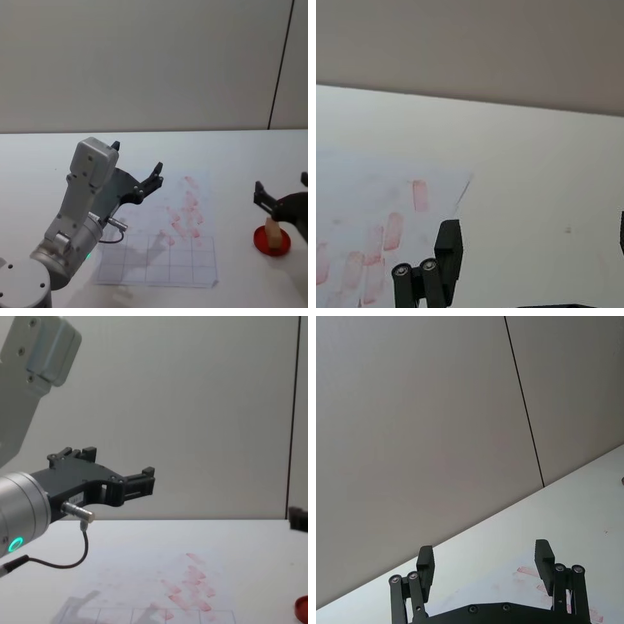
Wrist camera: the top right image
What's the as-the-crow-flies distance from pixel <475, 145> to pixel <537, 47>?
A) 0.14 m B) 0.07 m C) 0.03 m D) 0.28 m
A
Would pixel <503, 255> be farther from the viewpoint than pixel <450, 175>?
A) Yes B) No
B
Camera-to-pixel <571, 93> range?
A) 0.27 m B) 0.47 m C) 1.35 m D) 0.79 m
B
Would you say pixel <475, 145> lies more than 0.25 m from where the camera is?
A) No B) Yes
B
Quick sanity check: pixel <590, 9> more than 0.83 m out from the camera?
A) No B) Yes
A
